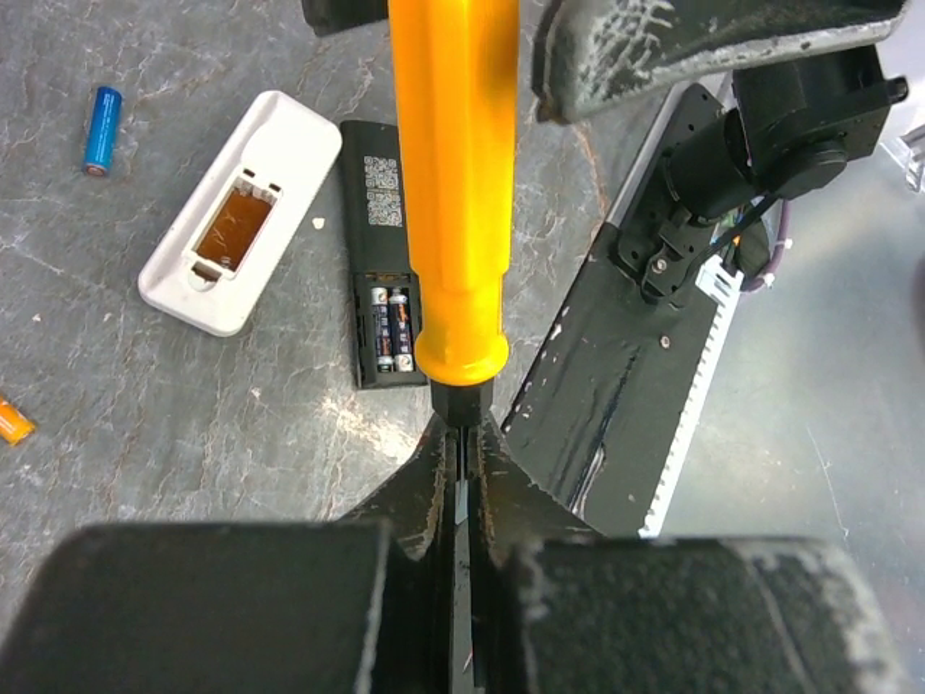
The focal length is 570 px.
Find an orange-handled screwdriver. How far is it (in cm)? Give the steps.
Location: (448, 188)
Opposite edges: (406, 214), (512, 214)
Apparent span = 512 - 406 = 106 px
True span ≈ 1.7 cm
Depth = focal length × true span / apparent span = 570 × 1.7 / 106 = 9.1 cm
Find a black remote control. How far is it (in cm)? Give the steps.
Location: (380, 247)
Opposite edges: (371, 121), (391, 386)
Apparent span = √((391 - 371)² + (386 - 121)²) = 266 px
True span ≈ 15.1 cm
Depth = focal length × true span / apparent span = 570 × 15.1 / 266 = 32.4 cm
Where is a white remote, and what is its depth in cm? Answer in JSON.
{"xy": [239, 219], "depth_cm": 28.1}
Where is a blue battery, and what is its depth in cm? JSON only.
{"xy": [101, 127], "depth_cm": 26.2}
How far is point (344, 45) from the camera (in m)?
0.339
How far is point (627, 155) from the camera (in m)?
0.426
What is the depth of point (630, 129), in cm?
43.4
